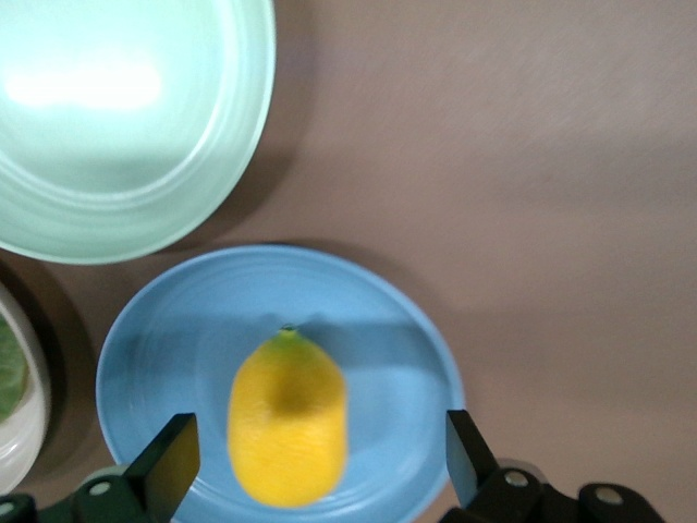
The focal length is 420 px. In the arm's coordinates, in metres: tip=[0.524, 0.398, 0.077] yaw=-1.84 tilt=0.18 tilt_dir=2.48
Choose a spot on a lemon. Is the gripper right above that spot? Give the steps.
Lemon: pixel (286, 414)
Going straight down, the gripper lands at: (333, 363)
Offset right in the picture ≈ -0.018 m
Offset up in the picture ≈ -0.012 m
Picture right, in the arm's axes = (cos(yaw), sin(yaw)) = (cos(-1.84), sin(-1.84)) = (-0.266, -0.964)
Picture up, in the arm's axes = (-sin(yaw), cos(yaw)) = (0.964, -0.266)
Move = offset right × picture right + offset up × picture up = -0.018 × (-0.266, -0.964) + (-0.012) × (0.964, -0.266) = (-0.007, 0.021) m
Goal = tip + move = (0.524, 0.398) + (-0.007, 0.021) = (0.517, 0.419) m
Distance to move = √((-0.007)² + 0.021²) = 0.022 m
Lined up (within 0.02 m)? 0.022 ≥ 0.02, so no
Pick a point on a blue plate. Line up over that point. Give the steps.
Blue plate: pixel (178, 343)
Going straight down, the gripper lands at: (333, 363)
Offset right in the picture ≈ -0.092 m
Offset up in the picture ≈ -0.006 m (as if seen from straight overhead; perspective puts the point's pixel above the landing spot)
Picture right, in the arm's axes = (cos(yaw), sin(yaw)) = (cos(-1.84), sin(-1.84)) = (-0.266, -0.964)
Picture up, in the arm's axes = (-sin(yaw), cos(yaw)) = (0.964, -0.266)
Move = offset right × picture right + offset up × picture up = -0.092 × (-0.266, -0.964) + (-0.006) × (0.964, -0.266) = (0.019, 0.090) m
Goal = tip + move = (0.524, 0.398) + (0.019, 0.090) = (0.543, 0.488) m
Distance to move = √(0.019² + 0.090²) = 0.092 m
Already lined up (within 0.02 m)? 0.092 ≥ 0.02, so no
